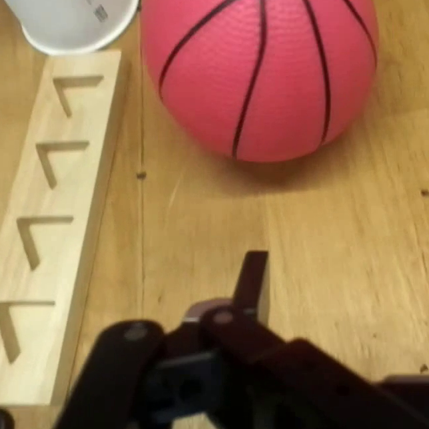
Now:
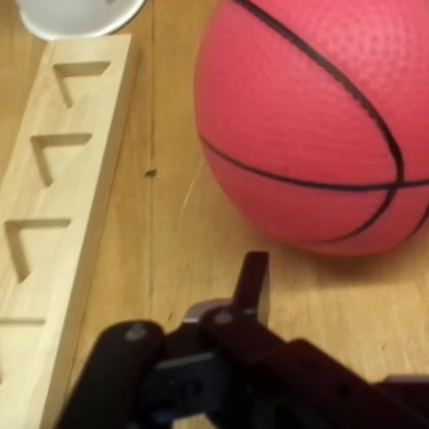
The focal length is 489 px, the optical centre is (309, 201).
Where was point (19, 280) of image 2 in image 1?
[31, 268]
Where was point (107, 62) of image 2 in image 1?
[101, 76]
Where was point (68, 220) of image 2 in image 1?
[71, 217]
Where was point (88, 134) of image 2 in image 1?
[86, 142]
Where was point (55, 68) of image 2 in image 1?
[55, 81]
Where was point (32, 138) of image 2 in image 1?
[38, 145]
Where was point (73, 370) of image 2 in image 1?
[79, 343]
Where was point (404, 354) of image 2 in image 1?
[353, 330]
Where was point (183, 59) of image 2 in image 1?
hidden
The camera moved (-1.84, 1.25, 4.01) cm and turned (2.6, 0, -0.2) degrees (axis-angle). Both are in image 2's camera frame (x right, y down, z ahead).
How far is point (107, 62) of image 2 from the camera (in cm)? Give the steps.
Same point in image 1: (101, 76)
Lens distortion: small
Corrected for the turn = (101, 76) rotated by (-2.6, 0, 0.2) degrees = (104, 99)
Parallax in y = 99 - 62 = 37 px
Pixels from centre = 99 - 201 = -102 px
Depth = (focal length · move down - pixels from centre · move ahead) / parallax = (489 · 1.25 - (-102) · 4.01) / 37 = (611.25 - (-409.02)) / 37 = 1020.27 / 37 = 27.6 cm
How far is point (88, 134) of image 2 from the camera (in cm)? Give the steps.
Same point in image 1: (86, 142)
Lens distortion: small
Corrected for the turn = (86, 142) rotated by (-2.6, 0, 0.2) degrees = (87, 164)
Parallax in y = 164 - 134 = 30 px
Pixels from centre = 164 - 201 = -37 px
Depth = (focal length · move down - pixels from centre · move ahead) / parallax = (489 · 1.25 - (-37) · 4.01) / 30 = (611.25 - (-148.37)) / 30 = 759.62 / 30 = 25.3 cm
